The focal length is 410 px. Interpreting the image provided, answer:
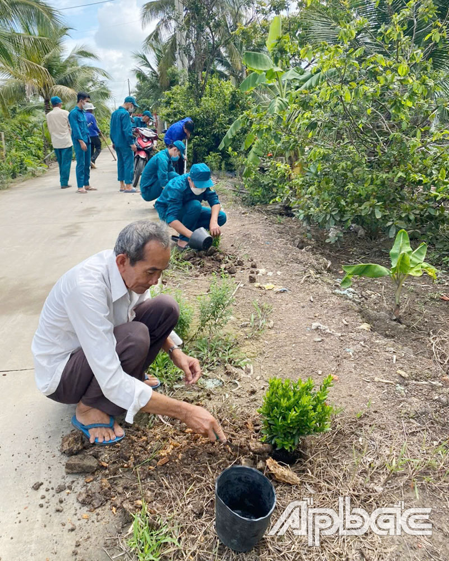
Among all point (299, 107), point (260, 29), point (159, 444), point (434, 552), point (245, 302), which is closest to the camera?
point (434, 552)

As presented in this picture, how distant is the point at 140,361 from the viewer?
200 centimetres

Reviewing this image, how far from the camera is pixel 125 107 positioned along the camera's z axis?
295 inches

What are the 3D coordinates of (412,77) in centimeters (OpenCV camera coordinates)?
(169, -183, 365)

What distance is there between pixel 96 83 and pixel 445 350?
27.2 m

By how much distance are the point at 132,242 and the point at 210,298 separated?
163 centimetres

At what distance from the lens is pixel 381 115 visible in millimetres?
4117

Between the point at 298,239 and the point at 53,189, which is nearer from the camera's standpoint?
the point at 298,239

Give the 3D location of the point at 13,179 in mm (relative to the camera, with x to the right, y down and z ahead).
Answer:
(-5146, -2453, 9867)

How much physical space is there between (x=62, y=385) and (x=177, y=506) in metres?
0.78

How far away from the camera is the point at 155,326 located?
2215mm

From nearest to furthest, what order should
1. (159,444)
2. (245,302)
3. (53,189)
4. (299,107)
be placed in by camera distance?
(159,444), (245,302), (299,107), (53,189)

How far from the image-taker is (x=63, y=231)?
17.9 ft

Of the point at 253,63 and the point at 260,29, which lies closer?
the point at 253,63

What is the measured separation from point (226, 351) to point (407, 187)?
115 inches

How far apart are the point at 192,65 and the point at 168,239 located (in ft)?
32.9

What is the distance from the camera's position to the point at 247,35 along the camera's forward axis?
10.3m

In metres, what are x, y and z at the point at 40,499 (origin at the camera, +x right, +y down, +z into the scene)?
(-0.82, 0.98, 1.81)

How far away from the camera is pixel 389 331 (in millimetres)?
3148

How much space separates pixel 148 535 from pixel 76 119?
24.5ft

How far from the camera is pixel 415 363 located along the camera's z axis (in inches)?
107

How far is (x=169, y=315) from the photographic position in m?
2.22

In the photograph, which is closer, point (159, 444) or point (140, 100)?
point (159, 444)
